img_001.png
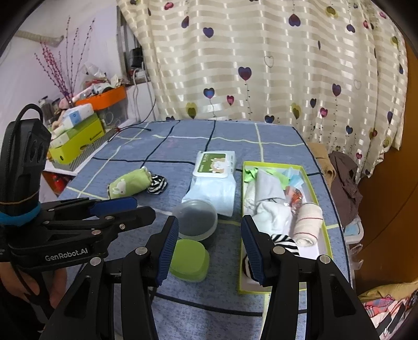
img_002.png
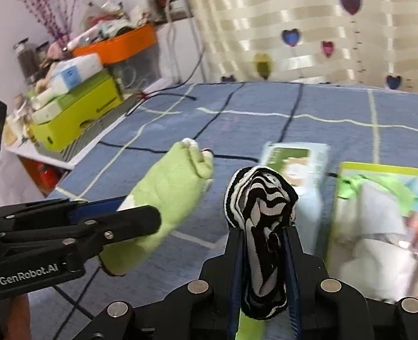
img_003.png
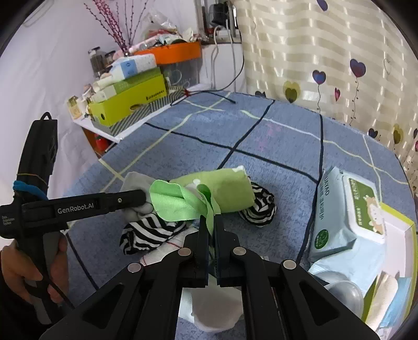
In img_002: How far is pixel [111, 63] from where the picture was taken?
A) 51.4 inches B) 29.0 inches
B
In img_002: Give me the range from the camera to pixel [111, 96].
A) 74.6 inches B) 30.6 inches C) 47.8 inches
B
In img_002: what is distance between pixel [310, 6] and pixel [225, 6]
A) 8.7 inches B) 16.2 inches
A
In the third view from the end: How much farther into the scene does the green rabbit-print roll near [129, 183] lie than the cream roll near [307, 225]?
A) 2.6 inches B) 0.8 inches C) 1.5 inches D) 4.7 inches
D
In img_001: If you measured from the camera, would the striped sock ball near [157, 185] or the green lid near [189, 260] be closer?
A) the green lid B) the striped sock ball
A
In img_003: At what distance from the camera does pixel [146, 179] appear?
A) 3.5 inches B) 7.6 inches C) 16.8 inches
B
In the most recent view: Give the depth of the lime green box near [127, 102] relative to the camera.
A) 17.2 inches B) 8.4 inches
A
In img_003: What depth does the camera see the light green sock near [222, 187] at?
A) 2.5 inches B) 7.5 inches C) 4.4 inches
B
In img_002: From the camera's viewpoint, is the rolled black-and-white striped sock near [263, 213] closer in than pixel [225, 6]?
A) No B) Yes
B
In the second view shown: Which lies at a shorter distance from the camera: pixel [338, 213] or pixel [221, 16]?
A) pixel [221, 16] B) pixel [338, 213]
B
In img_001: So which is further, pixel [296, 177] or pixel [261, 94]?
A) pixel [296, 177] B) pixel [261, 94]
B
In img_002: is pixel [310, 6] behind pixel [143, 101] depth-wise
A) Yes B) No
B
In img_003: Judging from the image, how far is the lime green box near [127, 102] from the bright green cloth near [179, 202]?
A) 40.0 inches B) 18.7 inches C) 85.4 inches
B
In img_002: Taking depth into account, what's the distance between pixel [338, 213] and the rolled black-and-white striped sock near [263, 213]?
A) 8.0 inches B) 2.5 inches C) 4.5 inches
A
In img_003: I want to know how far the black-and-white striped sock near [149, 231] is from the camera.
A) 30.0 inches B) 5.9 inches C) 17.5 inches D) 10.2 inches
B
